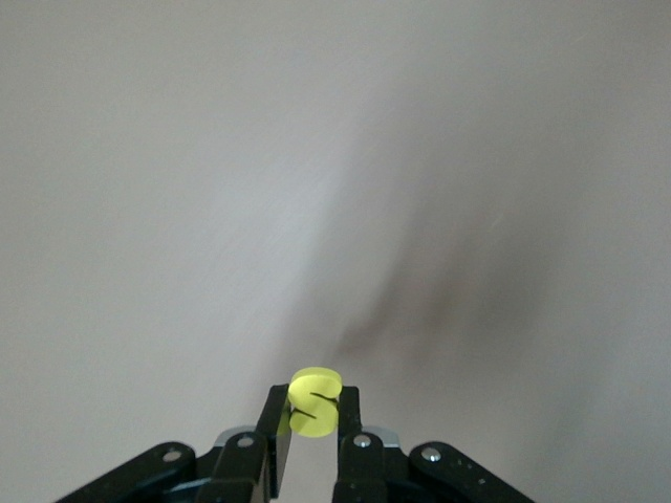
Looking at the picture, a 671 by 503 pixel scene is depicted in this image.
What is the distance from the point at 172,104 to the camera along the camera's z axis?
224 mm

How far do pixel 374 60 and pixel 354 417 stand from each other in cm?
18.0

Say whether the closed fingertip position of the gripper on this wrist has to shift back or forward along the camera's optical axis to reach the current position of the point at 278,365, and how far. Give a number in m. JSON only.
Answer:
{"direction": "forward", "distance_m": 0.064}

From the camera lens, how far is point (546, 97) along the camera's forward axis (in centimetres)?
21.4

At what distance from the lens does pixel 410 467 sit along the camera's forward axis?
10.9 centimetres

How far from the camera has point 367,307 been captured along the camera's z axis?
22.4cm

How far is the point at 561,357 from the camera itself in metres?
0.22

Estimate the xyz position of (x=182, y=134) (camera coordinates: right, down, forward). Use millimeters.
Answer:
(-86, -67, 225)

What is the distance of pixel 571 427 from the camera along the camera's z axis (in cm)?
22.2

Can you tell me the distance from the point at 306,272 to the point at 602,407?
0.18m

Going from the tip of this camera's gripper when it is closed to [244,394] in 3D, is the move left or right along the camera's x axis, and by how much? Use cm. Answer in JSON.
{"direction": "left", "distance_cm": 4.3}

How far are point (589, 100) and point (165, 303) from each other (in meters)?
0.26

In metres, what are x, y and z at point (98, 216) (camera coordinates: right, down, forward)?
(-0.137, -0.023, 0.229)

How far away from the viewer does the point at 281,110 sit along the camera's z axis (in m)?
0.22

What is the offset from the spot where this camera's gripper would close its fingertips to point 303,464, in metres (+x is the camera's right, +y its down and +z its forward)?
(-0.010, 0.057, 0.066)

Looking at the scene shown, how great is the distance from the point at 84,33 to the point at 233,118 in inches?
3.81

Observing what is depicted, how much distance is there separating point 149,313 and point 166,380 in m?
0.04

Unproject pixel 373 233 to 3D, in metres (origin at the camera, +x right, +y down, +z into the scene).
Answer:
(0.019, -0.013, 0.222)

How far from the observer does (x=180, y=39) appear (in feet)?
0.73

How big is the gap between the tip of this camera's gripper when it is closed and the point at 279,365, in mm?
68

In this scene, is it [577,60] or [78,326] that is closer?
[577,60]

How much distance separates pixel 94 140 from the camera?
227 millimetres

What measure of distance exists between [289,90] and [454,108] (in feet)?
0.29
